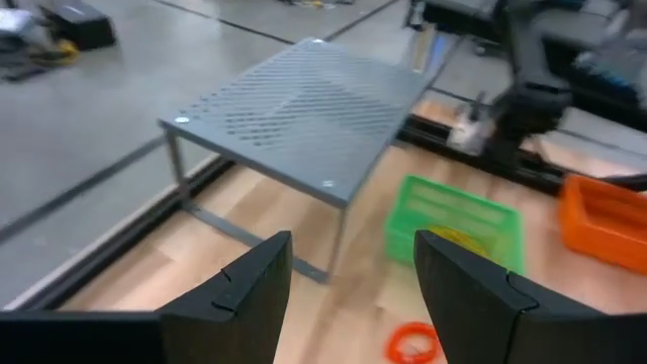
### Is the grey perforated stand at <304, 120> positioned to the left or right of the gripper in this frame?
Left, judging by the image.

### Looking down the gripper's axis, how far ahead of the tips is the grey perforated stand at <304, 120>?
0.259 m along the approach axis.

